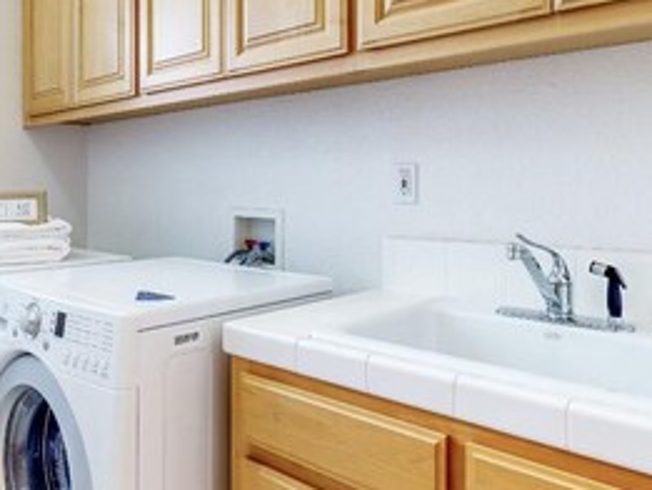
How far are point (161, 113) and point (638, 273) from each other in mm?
1624

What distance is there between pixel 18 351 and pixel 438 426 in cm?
97

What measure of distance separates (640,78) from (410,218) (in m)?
0.61

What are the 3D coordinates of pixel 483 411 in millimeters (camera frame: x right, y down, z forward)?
(214, 232, 977)

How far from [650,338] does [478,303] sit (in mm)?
392

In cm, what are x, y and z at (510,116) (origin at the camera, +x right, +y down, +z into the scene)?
(42, -31, 156)

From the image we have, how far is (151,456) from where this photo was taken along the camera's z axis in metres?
1.25

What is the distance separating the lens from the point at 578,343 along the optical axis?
1374 mm

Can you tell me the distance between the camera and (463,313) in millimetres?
1531

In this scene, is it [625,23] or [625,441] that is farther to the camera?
[625,23]

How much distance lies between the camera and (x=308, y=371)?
1175 mm

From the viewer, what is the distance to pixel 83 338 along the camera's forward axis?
4.14 ft

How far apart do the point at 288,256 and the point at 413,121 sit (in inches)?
22.9

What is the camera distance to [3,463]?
60.7 inches

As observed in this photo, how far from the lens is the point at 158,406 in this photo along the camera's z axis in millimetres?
1262

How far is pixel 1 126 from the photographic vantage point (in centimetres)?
237

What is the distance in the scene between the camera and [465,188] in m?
1.65

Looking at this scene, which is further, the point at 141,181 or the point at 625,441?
the point at 141,181

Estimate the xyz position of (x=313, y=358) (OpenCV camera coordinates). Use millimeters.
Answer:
(-32, 198, 1162)

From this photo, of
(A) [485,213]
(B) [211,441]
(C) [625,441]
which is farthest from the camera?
(A) [485,213]

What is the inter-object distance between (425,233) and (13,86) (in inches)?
70.2

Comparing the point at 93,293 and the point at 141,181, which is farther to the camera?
the point at 141,181

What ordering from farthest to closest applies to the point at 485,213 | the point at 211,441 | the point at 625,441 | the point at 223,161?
the point at 223,161, the point at 485,213, the point at 211,441, the point at 625,441
